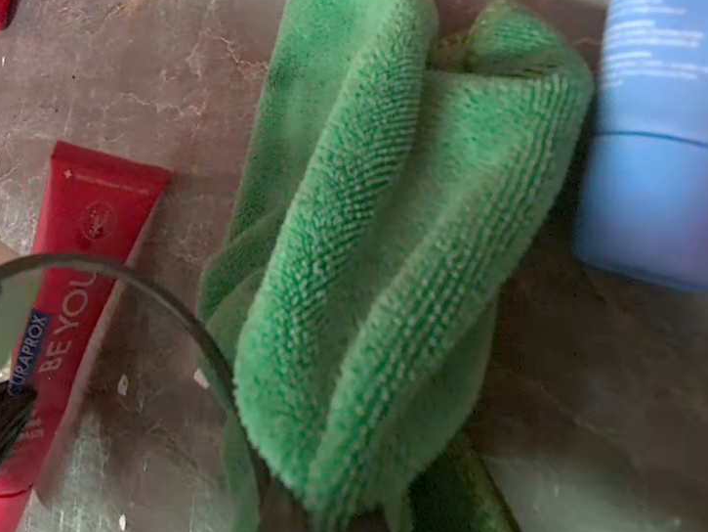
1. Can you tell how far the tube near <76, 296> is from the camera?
About 9.6 inches.
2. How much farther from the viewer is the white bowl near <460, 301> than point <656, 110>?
No white bowl in view.
